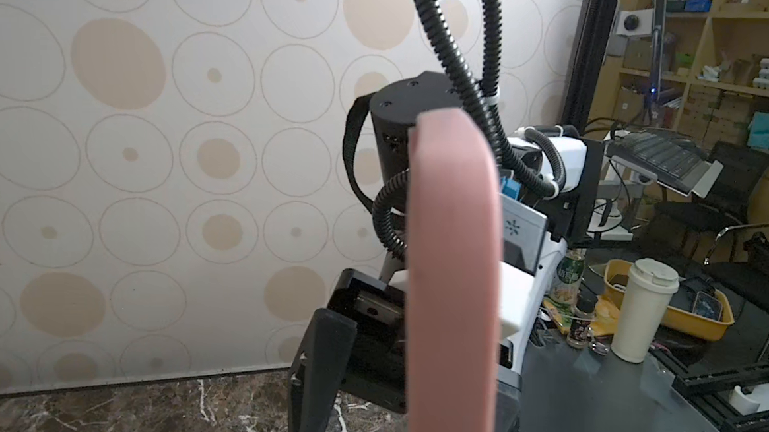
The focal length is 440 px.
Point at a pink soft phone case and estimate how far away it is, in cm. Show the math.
Location: (451, 201)
Opposite edges: (406, 365), (495, 366)
Size in the image = √((495 - 406)² + (366 - 365)²) = 89 px
Physical size ≈ 1.2 cm
Depth = focal length · physical size / size in the image = 440 · 1.2 / 89 = 5.9 cm
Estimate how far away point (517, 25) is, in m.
0.726
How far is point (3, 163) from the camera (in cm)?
58.3
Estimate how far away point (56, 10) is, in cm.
54.1
